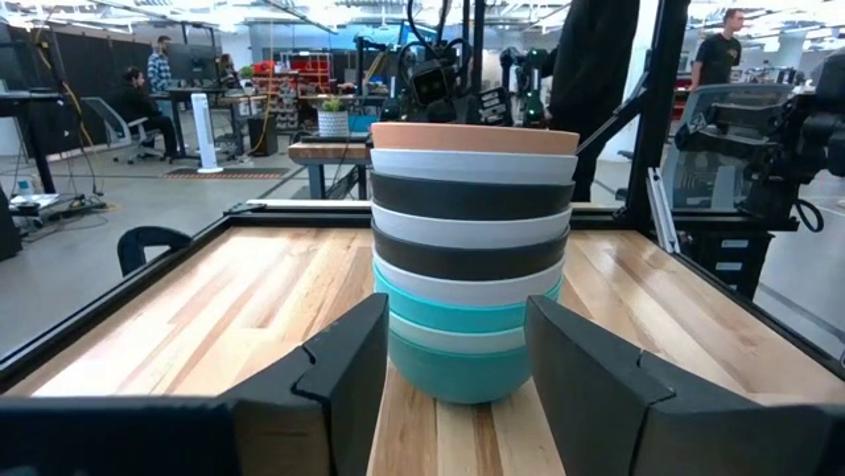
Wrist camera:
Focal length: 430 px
Query: Forward distance along the tool axis, fingertips to the white bowl at 456,165?
A) 14.3 cm
B) 30.7 cm
C) 6.6 cm
Result: A) 14.3 cm
Query: Figure out if the end effector must move up or down in its own image frame to point at the white bowl at 456,165.
A) up
B) down
Result: A) up
